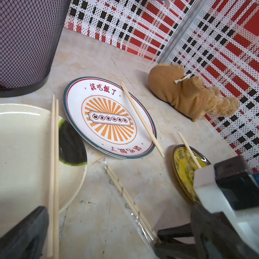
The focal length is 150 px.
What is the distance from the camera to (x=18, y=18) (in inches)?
6.24

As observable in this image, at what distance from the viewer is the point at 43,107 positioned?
0.240 metres

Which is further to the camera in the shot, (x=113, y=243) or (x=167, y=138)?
(x=167, y=138)

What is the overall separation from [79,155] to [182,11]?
0.804m

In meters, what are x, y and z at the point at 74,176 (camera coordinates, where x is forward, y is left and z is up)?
(0.189, 0.071, -0.057)

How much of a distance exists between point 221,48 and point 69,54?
2.101 ft

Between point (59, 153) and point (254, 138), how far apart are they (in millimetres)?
722

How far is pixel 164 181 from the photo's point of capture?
291 mm

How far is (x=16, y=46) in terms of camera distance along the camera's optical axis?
0.179 metres

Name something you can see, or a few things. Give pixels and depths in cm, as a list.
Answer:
- orange-rayed plate (74,98): 27.6 cm

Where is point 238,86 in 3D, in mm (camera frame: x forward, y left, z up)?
(649, -442, 164)

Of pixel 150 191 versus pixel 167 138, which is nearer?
pixel 150 191

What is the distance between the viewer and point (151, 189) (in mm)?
260

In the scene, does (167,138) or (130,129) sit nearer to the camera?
(130,129)

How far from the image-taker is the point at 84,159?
0.203 metres

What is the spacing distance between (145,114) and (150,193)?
0.565ft

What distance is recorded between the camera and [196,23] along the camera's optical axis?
738 millimetres

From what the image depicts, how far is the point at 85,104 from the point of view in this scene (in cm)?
29.3
